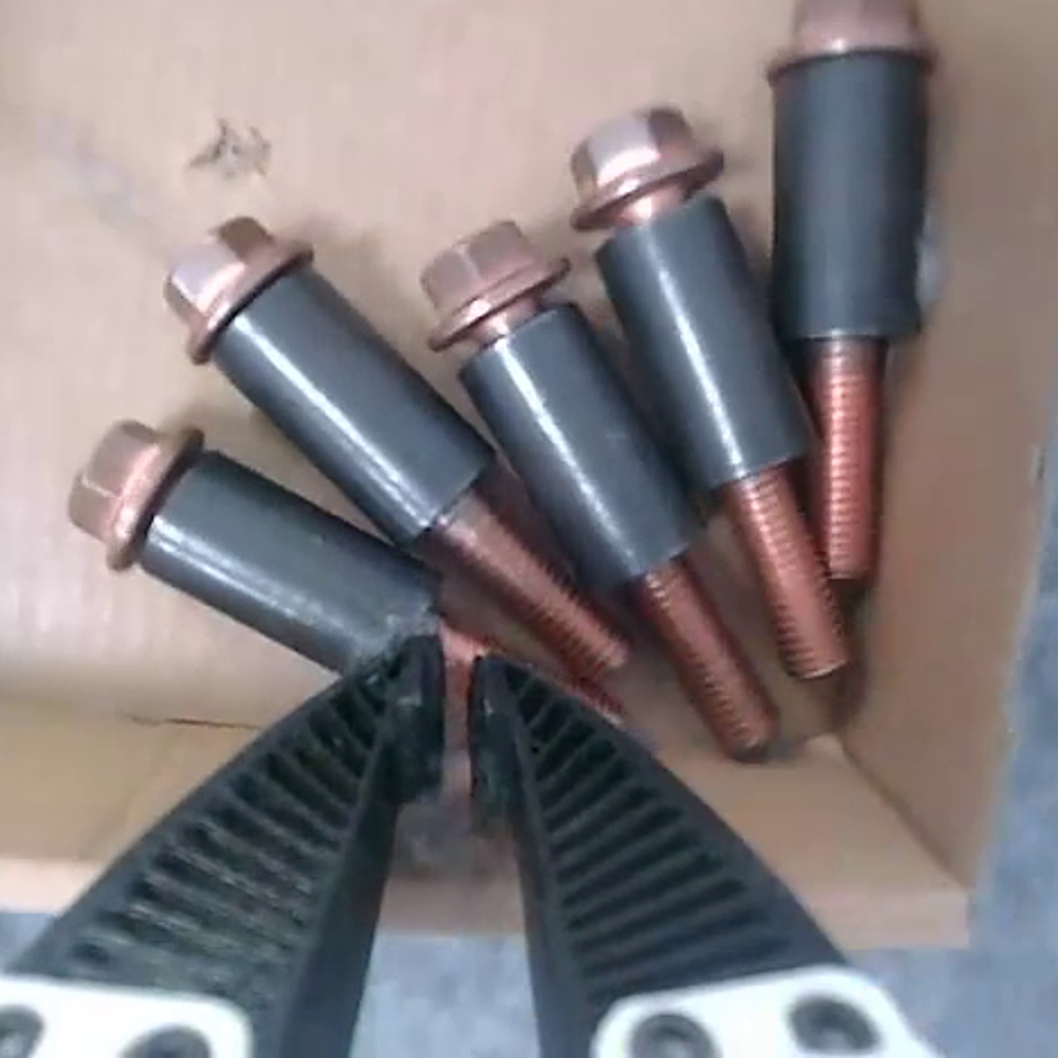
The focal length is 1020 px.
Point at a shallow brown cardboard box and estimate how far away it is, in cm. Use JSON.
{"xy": [1, 706], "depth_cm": 15.1}
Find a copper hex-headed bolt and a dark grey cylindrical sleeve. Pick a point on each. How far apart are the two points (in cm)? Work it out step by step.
Copper hex-headed bolt: at (489, 279), depth ≈ 13.5 cm
Dark grey cylindrical sleeve: at (247, 548), depth ≈ 13.4 cm
Gap in the image plane ≈ 4.8 cm
Depth gap = 13.5 − 13.4 = 0.1 cm
Straight-line distance = √(gap in the image plane² + depth gap²) = √(4.8² + 0.1²) = 4.8 cm
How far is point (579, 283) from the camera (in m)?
0.151
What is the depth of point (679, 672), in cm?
15.0
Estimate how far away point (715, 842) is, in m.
0.096
